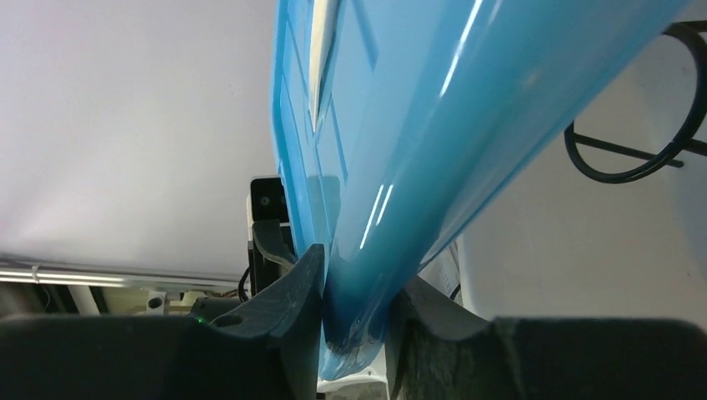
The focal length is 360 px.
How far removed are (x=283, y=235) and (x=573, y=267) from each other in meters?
0.214

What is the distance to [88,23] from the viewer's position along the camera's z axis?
47.6 cm

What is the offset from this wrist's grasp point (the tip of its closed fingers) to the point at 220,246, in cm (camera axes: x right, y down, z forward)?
(-28.0, 6.8, 59.1)

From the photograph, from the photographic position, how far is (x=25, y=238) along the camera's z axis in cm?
69.8

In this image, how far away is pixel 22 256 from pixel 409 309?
950 millimetres

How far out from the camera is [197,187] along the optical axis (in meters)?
0.649

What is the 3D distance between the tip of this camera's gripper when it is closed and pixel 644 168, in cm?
14.5

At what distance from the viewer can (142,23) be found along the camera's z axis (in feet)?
1.569

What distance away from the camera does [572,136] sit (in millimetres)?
223

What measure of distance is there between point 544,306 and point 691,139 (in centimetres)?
12.3

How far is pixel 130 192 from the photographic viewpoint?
64.6cm

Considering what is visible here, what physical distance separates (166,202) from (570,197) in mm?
649

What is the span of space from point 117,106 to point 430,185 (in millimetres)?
629

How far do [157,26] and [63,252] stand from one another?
533 mm

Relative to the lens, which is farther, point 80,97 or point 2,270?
point 2,270

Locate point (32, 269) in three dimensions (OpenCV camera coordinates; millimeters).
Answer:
(-661, 133, 725)

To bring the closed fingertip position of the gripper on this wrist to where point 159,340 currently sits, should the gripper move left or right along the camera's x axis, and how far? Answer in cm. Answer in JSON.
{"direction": "left", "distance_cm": 1.7}

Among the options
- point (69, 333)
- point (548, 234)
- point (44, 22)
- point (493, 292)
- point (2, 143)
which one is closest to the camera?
point (69, 333)

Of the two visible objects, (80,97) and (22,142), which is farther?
(22,142)

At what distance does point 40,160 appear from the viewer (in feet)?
1.955

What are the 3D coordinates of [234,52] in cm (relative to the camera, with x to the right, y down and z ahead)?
(-17.4, -21.5, 50.9)

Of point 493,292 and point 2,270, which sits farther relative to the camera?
point 2,270

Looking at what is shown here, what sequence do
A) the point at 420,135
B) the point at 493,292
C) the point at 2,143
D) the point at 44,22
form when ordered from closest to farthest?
the point at 420,135, the point at 493,292, the point at 44,22, the point at 2,143

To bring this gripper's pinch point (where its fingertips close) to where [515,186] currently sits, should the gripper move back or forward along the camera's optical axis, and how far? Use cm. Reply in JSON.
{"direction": "forward", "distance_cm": 11.4}

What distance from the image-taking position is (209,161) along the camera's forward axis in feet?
2.022

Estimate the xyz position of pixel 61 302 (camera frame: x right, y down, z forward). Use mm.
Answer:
(-2153, 720, 2595)

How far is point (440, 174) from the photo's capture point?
0.219 ft
